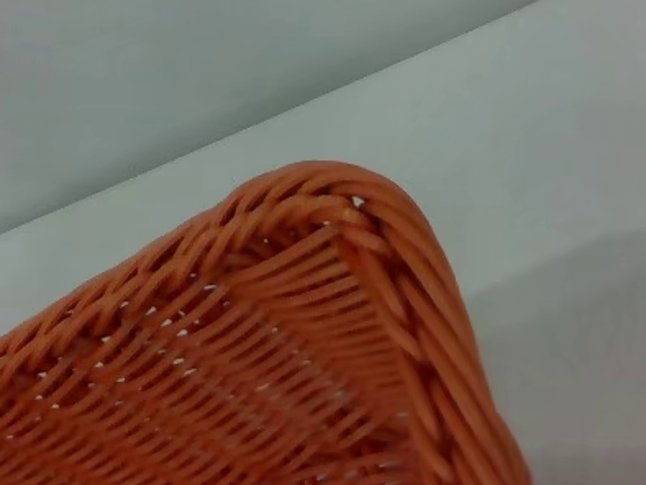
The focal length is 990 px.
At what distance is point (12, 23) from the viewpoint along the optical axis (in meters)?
0.466

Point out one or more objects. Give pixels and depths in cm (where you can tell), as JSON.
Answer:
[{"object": "white counter", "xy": [643, 141], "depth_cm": 36.1}, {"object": "orange basket", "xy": [299, 405]}]

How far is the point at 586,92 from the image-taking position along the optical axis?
0.391 meters

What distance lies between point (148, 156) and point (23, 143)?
0.226 ft

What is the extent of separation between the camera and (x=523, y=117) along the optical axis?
1.326ft

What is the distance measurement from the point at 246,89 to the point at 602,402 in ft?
0.822

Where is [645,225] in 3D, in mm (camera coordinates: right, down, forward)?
(109, -6, 341)

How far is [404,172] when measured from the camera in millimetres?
432

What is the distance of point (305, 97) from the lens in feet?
1.621

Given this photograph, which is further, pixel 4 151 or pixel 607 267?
pixel 4 151

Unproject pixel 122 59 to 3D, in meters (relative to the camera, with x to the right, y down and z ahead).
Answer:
(-0.098, -0.089, 0.482)

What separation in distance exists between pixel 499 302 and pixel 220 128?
0.703ft

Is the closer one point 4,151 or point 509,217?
point 509,217

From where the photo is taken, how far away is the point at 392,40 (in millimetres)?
458

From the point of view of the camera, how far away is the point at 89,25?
0.464 m

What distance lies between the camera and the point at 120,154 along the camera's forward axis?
547 millimetres

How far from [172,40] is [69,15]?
1.90 inches
